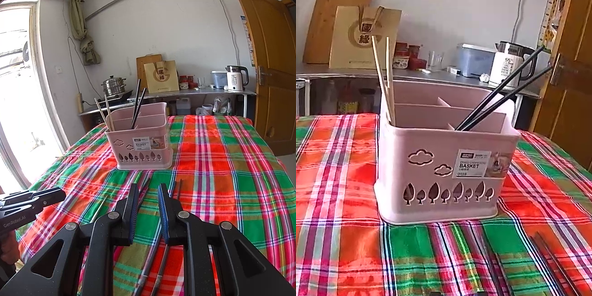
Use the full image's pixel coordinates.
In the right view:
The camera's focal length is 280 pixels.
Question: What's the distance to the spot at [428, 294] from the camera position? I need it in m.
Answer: I'd say 0.207 meters.

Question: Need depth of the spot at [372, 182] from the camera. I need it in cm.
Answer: 35.7 centimeters.

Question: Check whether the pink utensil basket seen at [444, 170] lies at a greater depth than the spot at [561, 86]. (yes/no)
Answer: no

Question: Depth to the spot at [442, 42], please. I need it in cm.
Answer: It's about 159.0 centimeters away.

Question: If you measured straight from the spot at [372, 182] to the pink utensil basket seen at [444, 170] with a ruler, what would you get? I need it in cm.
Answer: Roughly 11.8 centimeters in a straight line.

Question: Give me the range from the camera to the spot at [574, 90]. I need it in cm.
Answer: 145.0 centimeters from the camera.

